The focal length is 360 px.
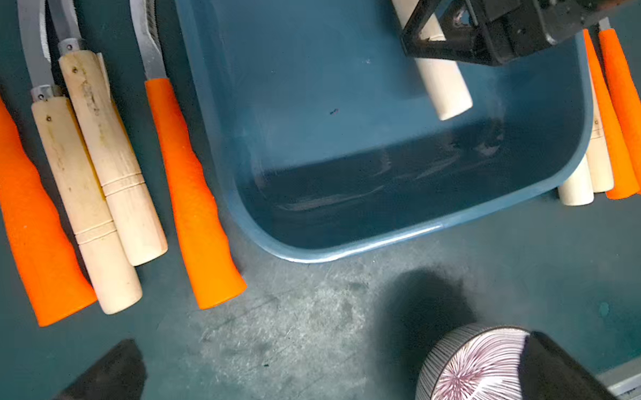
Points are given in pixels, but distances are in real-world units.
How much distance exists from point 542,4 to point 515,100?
0.136m

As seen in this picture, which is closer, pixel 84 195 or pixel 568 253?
pixel 84 195

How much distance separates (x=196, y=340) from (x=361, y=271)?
127 mm

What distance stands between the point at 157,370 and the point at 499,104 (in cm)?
31.8

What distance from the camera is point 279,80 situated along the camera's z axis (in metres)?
0.253

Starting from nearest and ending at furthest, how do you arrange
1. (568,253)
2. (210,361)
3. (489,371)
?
(210,361) < (489,371) < (568,253)

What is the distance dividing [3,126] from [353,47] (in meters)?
0.232

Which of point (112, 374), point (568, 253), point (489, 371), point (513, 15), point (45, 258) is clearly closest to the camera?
point (112, 374)

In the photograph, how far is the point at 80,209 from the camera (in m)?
0.218

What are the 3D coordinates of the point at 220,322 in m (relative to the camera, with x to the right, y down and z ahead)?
(-0.071, 0.080, 0.264)

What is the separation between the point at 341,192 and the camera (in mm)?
271

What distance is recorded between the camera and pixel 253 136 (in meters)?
0.253

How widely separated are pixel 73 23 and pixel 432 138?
26.2 cm

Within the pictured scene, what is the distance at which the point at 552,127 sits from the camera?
0.844 feet

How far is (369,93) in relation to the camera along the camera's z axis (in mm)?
271

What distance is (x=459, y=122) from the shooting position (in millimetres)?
291

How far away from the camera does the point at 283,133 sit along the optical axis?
0.845ft

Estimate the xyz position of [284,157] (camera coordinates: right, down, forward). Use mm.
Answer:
(-26, -30, 260)

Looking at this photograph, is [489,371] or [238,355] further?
[489,371]

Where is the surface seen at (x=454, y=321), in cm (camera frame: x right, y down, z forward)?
(11.1, 9.3, 30.9)

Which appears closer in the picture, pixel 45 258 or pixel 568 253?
pixel 45 258

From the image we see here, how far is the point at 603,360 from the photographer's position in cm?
35.0

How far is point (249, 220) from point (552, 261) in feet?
0.930
